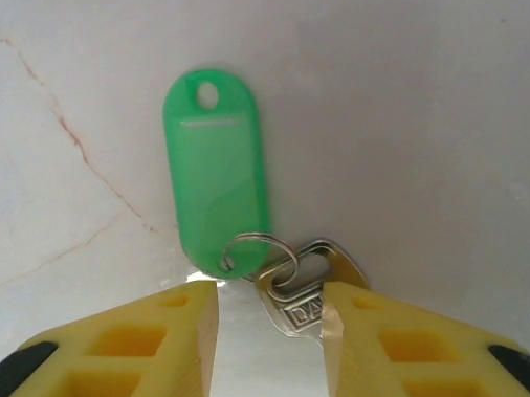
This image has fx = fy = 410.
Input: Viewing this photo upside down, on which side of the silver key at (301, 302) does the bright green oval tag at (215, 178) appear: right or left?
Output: Right
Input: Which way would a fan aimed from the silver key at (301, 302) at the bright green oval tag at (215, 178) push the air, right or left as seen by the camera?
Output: Left
